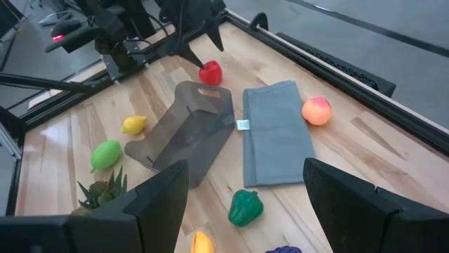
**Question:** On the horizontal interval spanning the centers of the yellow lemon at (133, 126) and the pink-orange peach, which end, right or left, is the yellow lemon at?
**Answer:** left

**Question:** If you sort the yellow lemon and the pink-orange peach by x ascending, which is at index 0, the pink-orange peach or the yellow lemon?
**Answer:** the yellow lemon

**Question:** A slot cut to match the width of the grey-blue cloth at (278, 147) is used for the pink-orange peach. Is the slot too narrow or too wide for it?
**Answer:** too wide

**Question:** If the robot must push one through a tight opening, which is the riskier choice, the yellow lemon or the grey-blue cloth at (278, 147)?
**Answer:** the grey-blue cloth

